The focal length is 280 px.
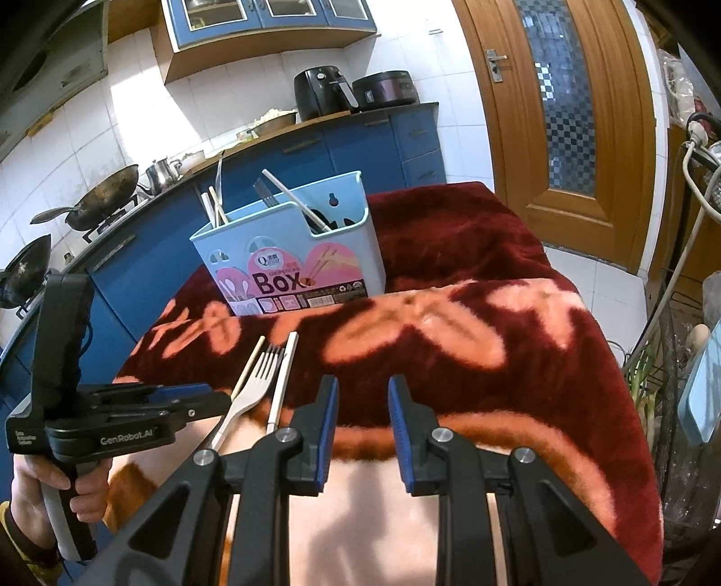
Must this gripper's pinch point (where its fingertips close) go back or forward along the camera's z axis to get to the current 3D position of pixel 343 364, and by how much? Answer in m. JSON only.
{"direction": "forward", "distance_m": 0.077}

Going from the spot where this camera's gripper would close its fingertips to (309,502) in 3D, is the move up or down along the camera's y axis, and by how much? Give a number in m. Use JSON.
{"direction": "down", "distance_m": 0.071}

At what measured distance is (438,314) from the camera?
0.216m

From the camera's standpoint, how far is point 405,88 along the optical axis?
1.015 metres

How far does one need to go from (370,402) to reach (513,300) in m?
0.140

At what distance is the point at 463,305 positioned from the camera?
21.3cm

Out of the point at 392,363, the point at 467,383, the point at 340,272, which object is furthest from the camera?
the point at 340,272

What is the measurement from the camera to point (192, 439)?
7.14 inches

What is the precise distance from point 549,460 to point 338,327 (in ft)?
0.628

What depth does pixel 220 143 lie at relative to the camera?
0.958 metres

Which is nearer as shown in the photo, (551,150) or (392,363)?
(392,363)

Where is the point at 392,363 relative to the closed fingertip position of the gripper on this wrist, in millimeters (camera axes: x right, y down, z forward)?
(21, 0, 64)

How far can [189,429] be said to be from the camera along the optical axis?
0.622 ft

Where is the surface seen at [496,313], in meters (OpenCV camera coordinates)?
(0.106, 0.000, 0.198)

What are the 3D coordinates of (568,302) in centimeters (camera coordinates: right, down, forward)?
(17.0, -0.9, 18.1)

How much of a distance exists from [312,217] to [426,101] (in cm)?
141.2

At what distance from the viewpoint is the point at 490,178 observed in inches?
48.04

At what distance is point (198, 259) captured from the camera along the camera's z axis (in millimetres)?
665

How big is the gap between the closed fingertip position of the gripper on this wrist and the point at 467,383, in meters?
0.075

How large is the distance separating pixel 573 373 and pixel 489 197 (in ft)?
1.067

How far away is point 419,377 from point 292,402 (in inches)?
3.61

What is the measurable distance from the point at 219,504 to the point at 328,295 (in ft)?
0.735

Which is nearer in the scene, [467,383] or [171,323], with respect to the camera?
[467,383]

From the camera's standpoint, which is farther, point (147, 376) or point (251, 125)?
point (251, 125)

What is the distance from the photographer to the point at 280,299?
278 mm

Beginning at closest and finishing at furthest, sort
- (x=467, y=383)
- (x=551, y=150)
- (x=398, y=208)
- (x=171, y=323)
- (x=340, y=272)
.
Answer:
1. (x=467, y=383)
2. (x=340, y=272)
3. (x=171, y=323)
4. (x=398, y=208)
5. (x=551, y=150)

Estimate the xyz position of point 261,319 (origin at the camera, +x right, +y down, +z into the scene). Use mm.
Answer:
(-107, 7, 283)
